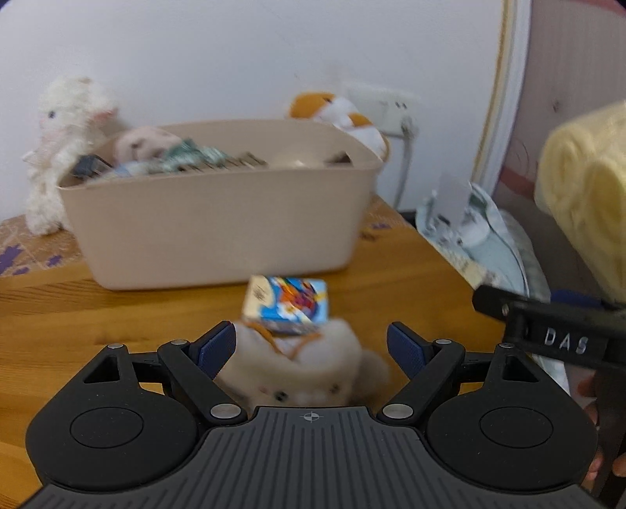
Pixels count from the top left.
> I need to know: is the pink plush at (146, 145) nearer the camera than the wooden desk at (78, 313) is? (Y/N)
N.
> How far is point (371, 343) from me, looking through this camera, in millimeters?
235mm or so.
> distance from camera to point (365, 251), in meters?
The depth is 0.343m.
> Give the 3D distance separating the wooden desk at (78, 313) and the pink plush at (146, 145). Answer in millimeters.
~190mm
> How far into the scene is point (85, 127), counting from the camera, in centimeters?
I'd say 26.6cm.
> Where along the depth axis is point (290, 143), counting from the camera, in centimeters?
About 38.1cm.
